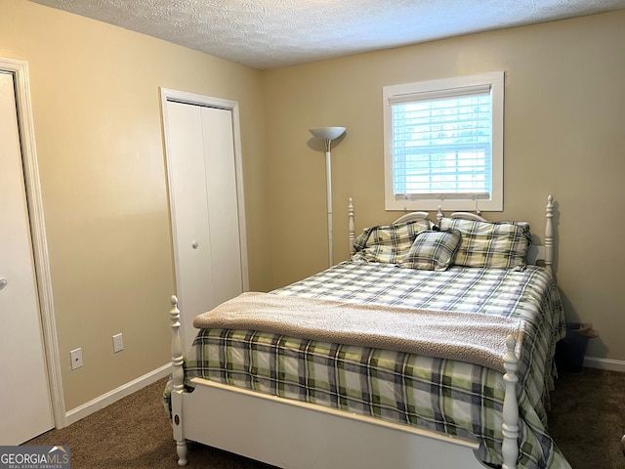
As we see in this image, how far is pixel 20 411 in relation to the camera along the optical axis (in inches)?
99.0

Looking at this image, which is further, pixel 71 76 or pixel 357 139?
pixel 357 139

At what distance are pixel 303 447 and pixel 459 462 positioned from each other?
0.64m

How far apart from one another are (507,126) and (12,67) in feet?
10.00

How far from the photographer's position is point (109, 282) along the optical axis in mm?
2984

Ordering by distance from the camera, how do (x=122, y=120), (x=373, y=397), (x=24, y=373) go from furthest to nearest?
(x=122, y=120) → (x=24, y=373) → (x=373, y=397)

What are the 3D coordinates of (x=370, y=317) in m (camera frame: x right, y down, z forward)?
(0.26, 0.37, 2.15)

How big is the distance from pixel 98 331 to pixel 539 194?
3038 millimetres

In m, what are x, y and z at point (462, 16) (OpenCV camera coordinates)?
(0.93, -1.36, 2.98)

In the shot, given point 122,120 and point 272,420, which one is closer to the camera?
point 272,420

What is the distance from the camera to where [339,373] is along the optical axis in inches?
75.5

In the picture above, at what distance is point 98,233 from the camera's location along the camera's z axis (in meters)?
2.90

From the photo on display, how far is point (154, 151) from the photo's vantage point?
10.7 feet

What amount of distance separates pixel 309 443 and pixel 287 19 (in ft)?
7.80

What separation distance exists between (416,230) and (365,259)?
0.44m

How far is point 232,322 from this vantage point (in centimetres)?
218

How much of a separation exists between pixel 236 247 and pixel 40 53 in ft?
6.68

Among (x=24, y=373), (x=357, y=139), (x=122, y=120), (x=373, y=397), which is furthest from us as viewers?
(x=357, y=139)

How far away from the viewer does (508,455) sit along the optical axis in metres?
1.58

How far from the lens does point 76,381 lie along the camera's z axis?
9.20ft

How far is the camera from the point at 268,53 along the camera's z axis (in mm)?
3707

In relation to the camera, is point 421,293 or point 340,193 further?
point 340,193

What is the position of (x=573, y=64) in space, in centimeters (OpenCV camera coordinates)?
(171, -111, 313)
